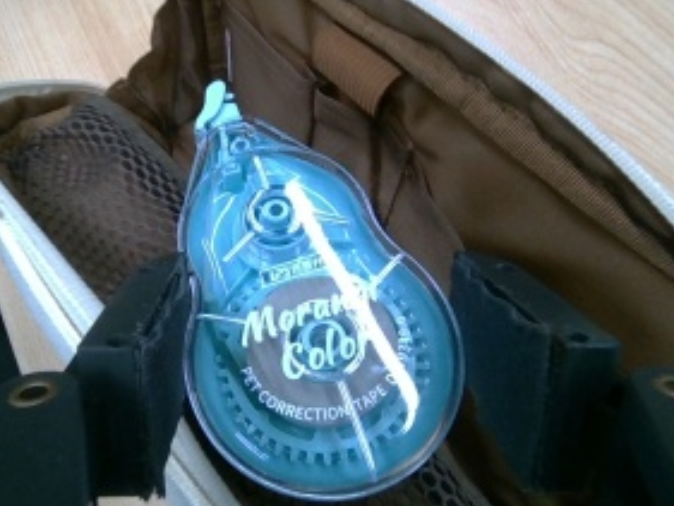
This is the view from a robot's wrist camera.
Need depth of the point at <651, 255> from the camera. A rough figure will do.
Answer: about 11 centimetres
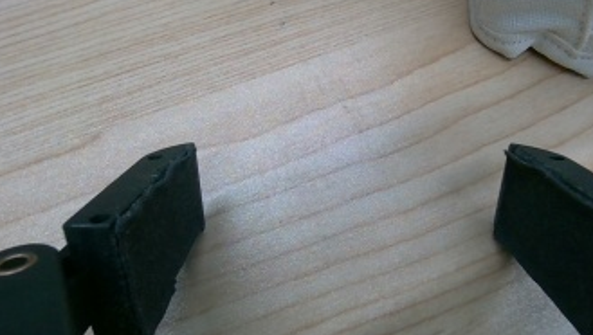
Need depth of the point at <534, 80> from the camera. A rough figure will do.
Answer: about 12 centimetres
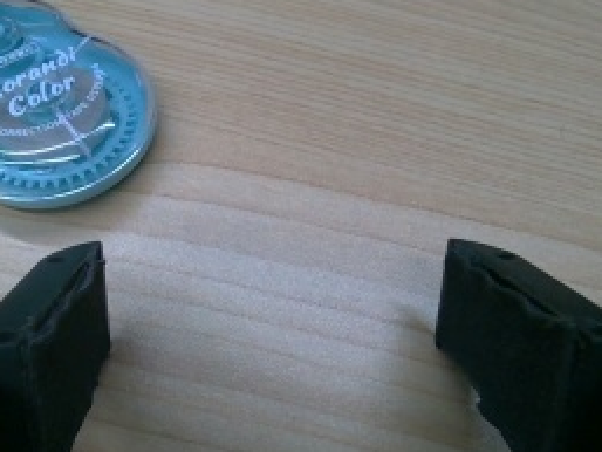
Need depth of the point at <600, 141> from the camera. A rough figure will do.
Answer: about 15 centimetres
